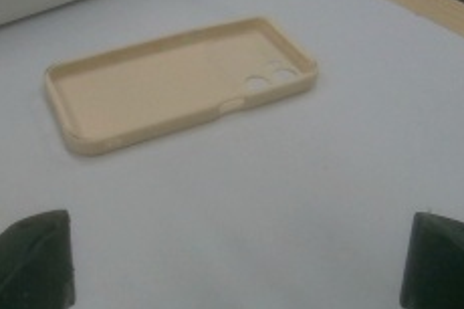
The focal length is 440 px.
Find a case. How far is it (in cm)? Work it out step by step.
Pixel: (180, 83)
Edge pixels: (54, 117), (296, 44)
Span in the image = √((296 − 54)² + (117 − 44)²) = 253 px
Actual span ≈ 17.1 cm
Distance = focal length × actual span / span in the image = 440 × 17.1 / 253 = 29.7 cm
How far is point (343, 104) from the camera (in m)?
0.281
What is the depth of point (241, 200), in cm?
22.9
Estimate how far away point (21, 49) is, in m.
0.307
